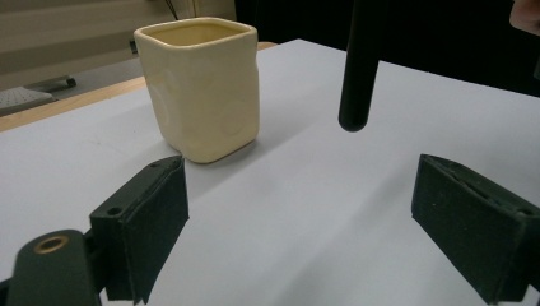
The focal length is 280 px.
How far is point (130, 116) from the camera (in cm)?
33.4
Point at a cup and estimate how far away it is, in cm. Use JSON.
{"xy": [198, 51], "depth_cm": 19.3}
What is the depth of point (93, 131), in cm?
30.7
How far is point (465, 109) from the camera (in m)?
0.346
